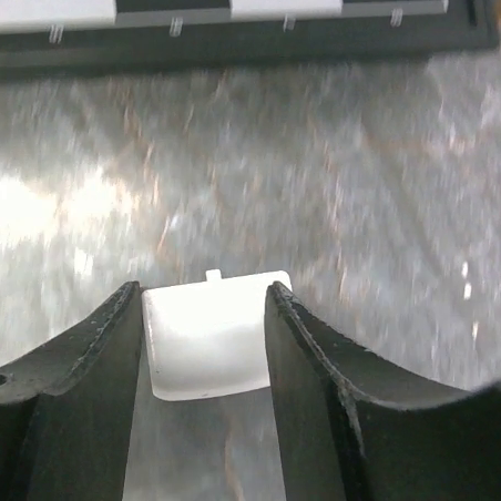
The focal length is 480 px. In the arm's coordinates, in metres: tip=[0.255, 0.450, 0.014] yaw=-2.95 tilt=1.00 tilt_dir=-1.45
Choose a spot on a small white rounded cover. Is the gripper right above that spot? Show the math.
Small white rounded cover: pixel (205, 345)
Spot straight below the gripper: (203, 290)
Offset right in the image ≈ 0.000 m
Offset up in the image ≈ -0.015 m
Image right, in the arm's axes = (cos(yaw), sin(yaw)) = (cos(-2.95), sin(-2.95)) = (-0.982, -0.190)
Image up, in the arm's axes = (-sin(yaw), cos(yaw)) = (0.190, -0.982)
Move = offset right × image right + offset up × image up = 0.000 × (-0.982, -0.190) + (-0.015) × (0.190, -0.982) = (-0.003, 0.015) m
Goal = tip + move = (0.255, 0.450) + (-0.003, 0.015) = (0.252, 0.465) m
Distance to move = √((-0.003)² + 0.015²) = 0.015 m
Lined up (within 0.02 m)? 0.015 < 0.02, so yes
